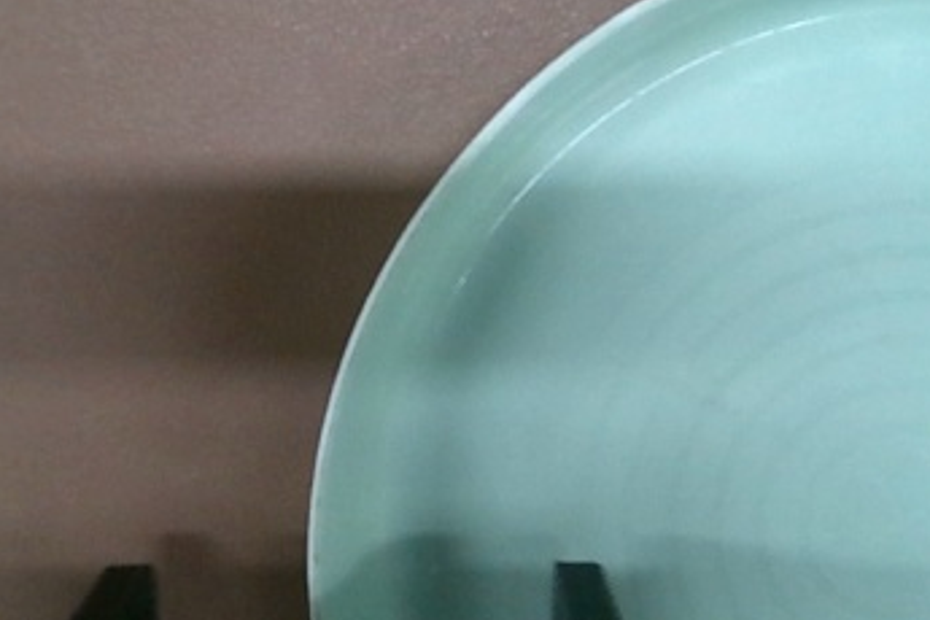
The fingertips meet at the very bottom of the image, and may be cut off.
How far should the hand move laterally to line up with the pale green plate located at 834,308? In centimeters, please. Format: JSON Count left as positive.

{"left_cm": -7.4}

